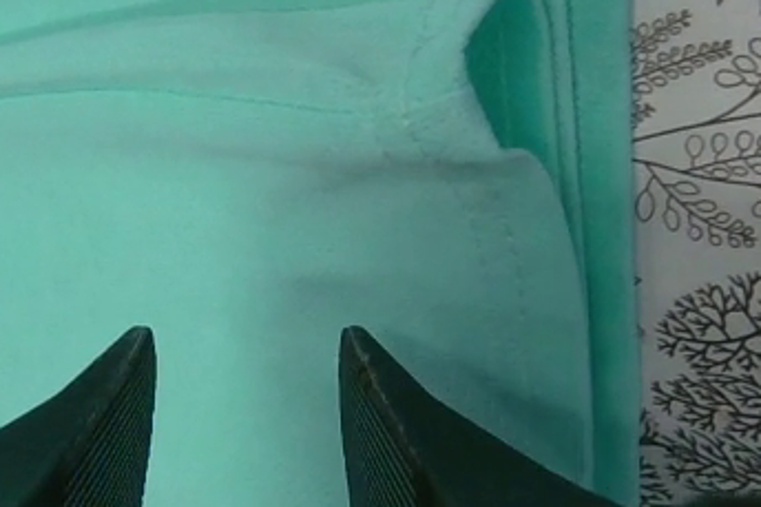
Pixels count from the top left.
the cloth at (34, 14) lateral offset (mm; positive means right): -49
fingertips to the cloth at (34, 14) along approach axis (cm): 8.3
